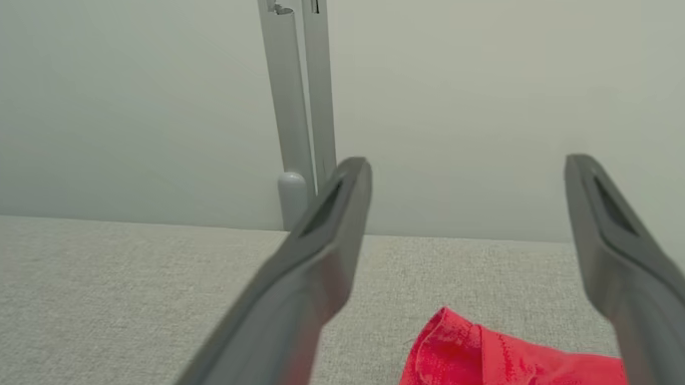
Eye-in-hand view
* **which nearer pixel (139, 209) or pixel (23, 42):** pixel (23, 42)
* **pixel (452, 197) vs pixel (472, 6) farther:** pixel (452, 197)
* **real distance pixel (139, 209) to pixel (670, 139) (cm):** 76.4
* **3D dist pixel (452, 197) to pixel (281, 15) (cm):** 34.1
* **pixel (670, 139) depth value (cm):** 58.7
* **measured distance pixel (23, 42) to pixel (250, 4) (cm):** 28.9
